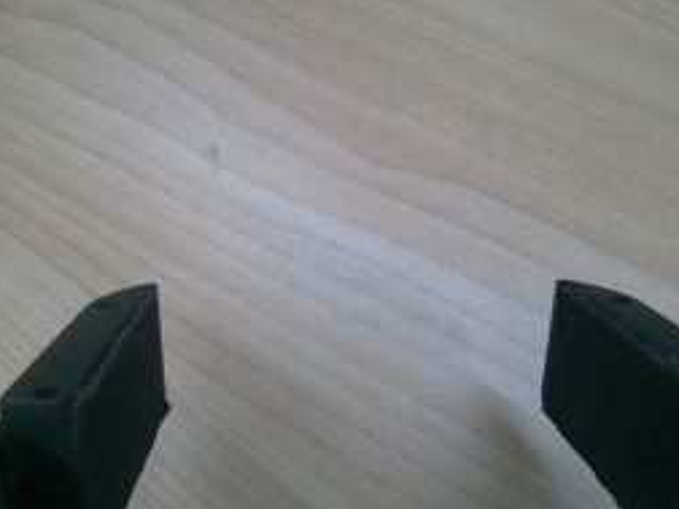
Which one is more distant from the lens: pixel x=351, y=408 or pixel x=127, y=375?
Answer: pixel x=351, y=408
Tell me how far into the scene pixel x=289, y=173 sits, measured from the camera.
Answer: 14.8cm
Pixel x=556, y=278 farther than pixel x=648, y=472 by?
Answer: 6.1cm
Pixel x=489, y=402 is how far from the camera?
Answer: 11.9cm
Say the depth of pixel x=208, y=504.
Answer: 10.9cm
